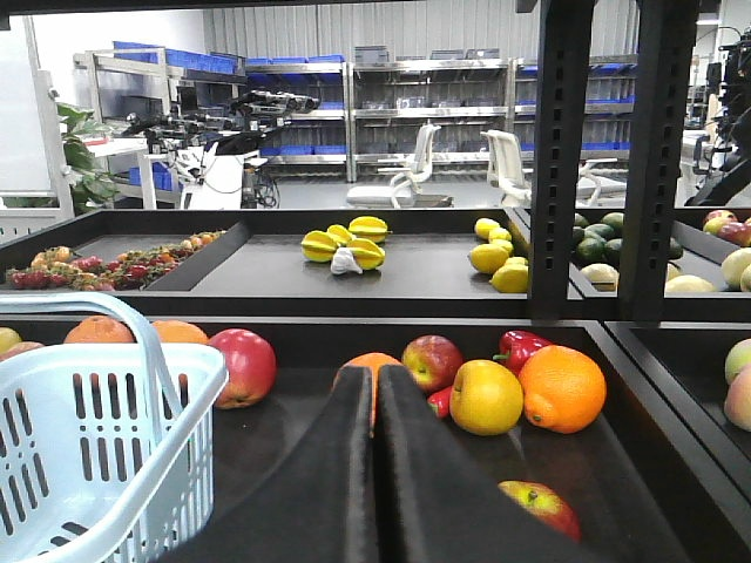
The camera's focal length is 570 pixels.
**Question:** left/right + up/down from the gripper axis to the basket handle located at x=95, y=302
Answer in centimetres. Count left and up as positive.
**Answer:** [18.5, -8.6]

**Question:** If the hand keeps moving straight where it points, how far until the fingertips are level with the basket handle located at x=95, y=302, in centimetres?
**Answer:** 24.2

